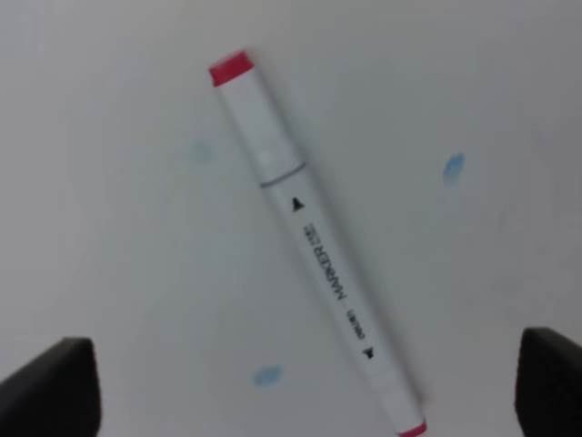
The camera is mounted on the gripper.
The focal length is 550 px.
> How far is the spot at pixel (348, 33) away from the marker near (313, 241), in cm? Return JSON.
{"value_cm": 7.1}
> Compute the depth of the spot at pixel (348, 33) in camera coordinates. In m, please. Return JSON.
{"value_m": 0.170}
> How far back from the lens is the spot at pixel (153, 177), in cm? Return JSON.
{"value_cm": 18.5}
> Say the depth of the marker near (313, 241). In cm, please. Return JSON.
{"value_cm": 19.5}
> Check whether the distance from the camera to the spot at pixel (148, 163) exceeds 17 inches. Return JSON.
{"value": false}
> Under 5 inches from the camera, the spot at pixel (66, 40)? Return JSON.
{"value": false}
